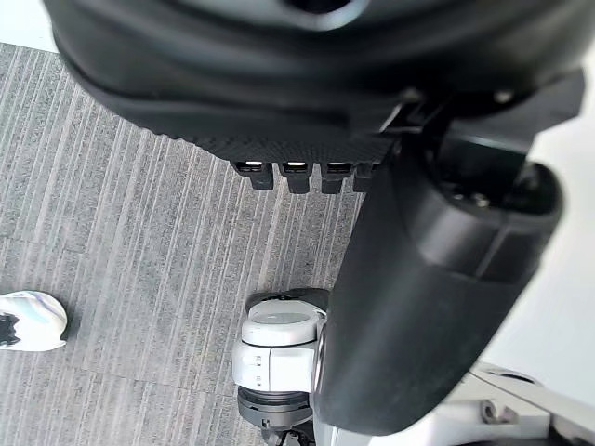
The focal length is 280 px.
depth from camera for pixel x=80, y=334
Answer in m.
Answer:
0.571 m.
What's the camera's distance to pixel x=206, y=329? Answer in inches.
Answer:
23.2 in.
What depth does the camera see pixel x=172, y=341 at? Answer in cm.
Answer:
58.3 cm.
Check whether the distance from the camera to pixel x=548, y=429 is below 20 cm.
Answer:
Yes.
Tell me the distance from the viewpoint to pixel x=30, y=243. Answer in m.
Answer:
0.572 m.
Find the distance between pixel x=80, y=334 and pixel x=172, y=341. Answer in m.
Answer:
0.187 m.
